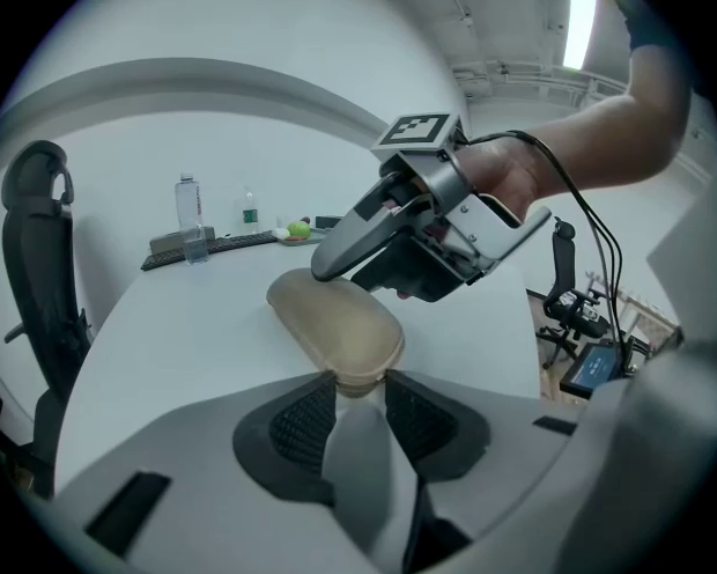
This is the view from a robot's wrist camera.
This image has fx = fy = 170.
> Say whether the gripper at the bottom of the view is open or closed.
The gripper is closed on the end of the beige case.
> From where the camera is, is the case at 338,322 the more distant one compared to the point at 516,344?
no
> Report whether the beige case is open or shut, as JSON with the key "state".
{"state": "shut"}
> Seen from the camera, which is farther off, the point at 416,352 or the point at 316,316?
Farther: the point at 416,352
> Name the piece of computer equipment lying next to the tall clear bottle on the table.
a black keyboard
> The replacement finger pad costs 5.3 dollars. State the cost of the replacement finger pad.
The replacement finger pad costs 5.3 dollars.
